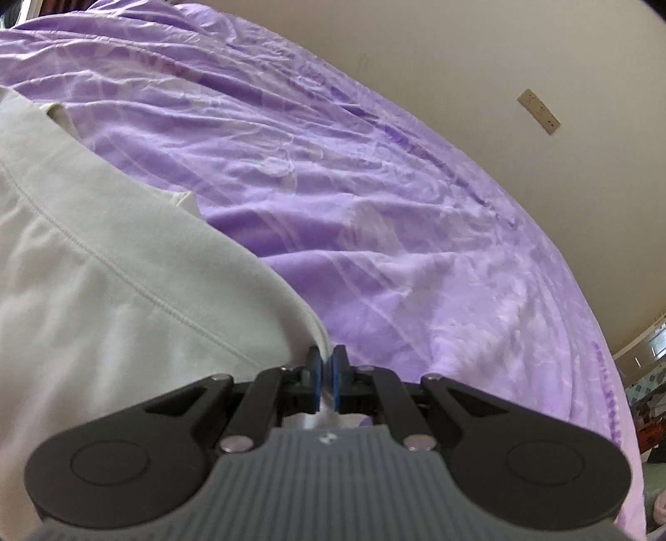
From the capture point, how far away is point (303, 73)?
519 millimetres

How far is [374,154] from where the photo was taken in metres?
0.44

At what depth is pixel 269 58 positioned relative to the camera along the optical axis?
47.9 centimetres

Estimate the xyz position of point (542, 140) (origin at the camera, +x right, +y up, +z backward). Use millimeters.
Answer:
(1047, 695, -1152)

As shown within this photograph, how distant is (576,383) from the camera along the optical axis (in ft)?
0.98

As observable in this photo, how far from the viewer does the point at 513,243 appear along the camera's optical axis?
1.660 ft

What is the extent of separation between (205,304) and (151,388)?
0.04m

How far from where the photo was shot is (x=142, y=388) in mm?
95

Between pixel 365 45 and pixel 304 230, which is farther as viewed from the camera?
pixel 365 45

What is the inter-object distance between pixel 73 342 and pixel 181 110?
25.9 cm

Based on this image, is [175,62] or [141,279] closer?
[141,279]

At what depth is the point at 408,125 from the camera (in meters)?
0.63

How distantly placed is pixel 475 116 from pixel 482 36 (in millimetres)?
416

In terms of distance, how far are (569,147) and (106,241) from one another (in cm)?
177.2

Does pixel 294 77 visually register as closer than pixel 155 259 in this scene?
No

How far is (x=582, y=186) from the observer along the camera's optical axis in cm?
119.0

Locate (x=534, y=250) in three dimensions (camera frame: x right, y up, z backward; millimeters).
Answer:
(422, 64, -543)
